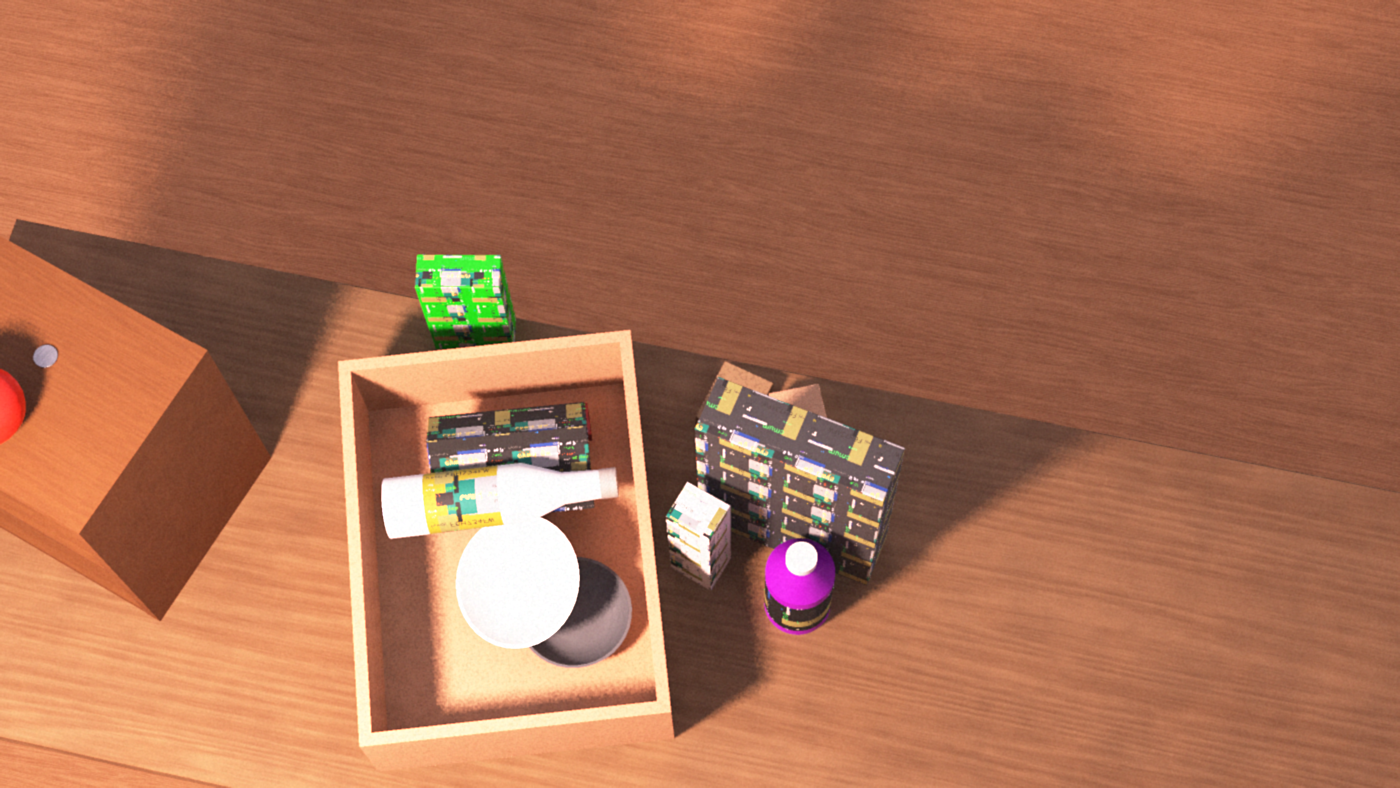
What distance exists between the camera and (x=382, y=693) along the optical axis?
2.248 metres

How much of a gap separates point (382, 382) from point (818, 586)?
506mm

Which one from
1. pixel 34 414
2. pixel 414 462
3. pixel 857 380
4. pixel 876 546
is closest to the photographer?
pixel 34 414

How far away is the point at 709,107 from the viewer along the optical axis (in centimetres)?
337.0

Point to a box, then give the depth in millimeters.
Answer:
[465,300], 2281 millimeters

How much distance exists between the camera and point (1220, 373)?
320.3cm

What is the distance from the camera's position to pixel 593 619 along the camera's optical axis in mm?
2289

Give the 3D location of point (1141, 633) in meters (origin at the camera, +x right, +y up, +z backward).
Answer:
(0.453, -0.246, -2.282)

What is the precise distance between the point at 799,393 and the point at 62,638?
0.805 m

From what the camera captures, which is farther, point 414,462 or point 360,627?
point 414,462

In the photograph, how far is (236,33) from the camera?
11.249ft

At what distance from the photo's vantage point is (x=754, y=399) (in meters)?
2.080

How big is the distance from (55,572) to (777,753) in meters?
0.776

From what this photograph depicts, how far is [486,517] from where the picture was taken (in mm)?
2200

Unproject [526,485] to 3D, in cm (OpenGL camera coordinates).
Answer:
(-17.1, -9.0, -219.6)

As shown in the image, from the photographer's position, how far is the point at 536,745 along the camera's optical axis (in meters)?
2.211

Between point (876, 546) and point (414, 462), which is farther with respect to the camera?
point (414, 462)

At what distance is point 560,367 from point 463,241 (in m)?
1.014
